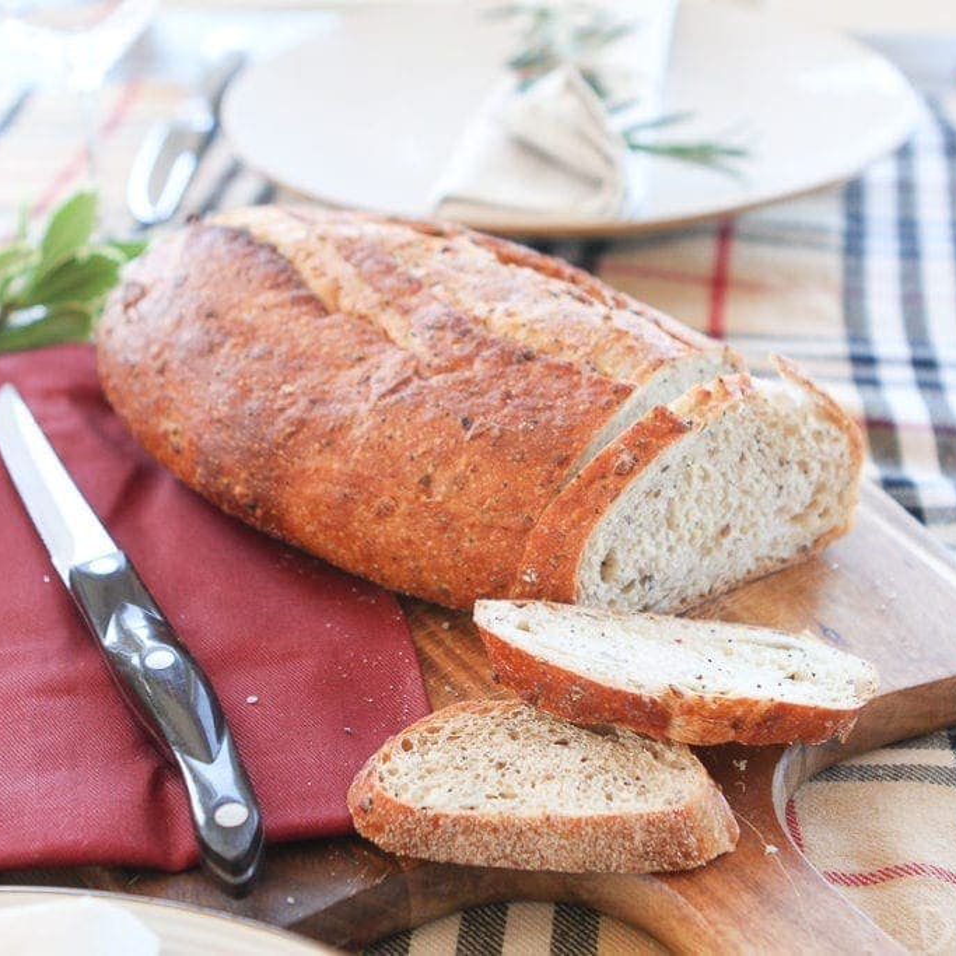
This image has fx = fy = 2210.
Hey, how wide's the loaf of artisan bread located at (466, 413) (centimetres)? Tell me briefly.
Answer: I'd put it at 10.7 cm.
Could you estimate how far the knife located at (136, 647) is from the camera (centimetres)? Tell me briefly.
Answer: I'd say 62.1 cm.
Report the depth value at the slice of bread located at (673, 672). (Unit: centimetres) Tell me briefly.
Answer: Looks like 59.8 cm.
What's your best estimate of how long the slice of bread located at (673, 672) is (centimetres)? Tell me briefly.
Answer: It comes to about 10.4 cm.
